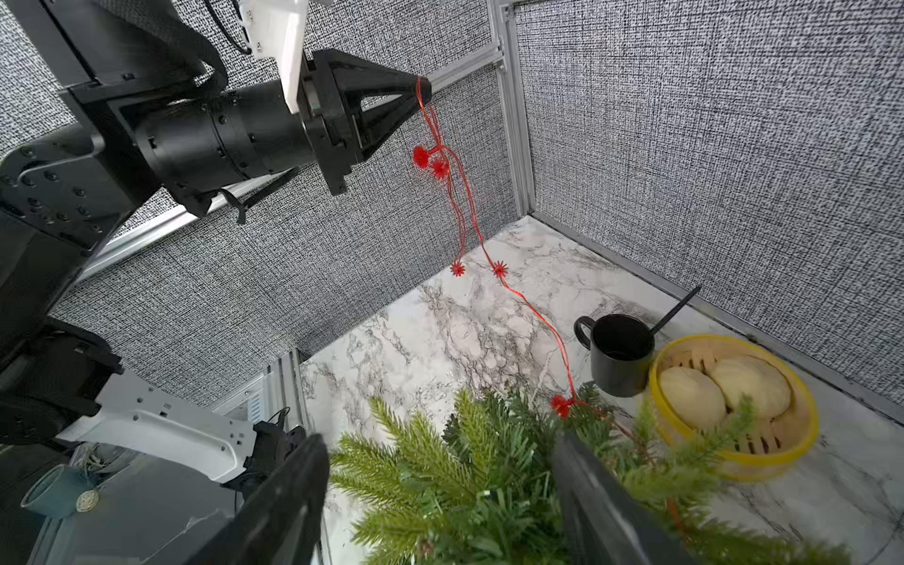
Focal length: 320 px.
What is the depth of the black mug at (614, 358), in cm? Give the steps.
Physical size ≈ 12.1 cm
Opposite edges: (614, 314), (614, 395)
Size in the image = 395 - 314 = 81 px
Distance from the camera = focal length × physical size / size in the image = 320 × 12.1 / 81 = 47.8 cm
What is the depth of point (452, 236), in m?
0.897
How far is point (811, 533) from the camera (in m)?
0.350
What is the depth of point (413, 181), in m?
0.767
